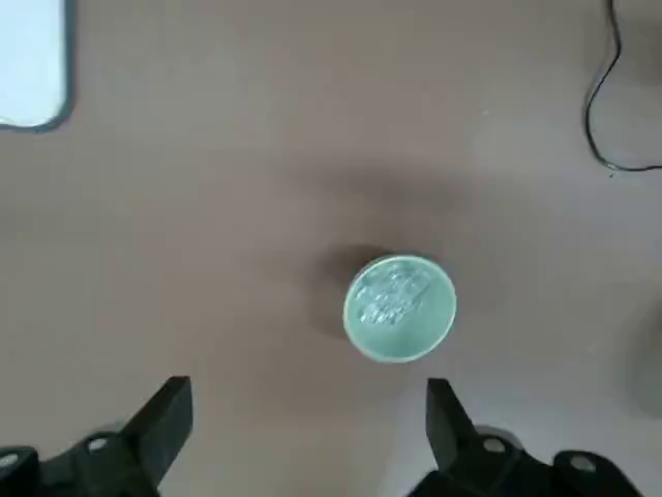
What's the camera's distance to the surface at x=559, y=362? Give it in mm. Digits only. 524
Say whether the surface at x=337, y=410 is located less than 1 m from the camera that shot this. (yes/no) yes
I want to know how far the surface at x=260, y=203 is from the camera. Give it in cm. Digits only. 43.3
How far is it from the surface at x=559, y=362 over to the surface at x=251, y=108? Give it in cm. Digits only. 49.3
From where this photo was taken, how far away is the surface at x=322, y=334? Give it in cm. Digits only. 48.3
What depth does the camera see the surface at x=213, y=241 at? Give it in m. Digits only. 0.440
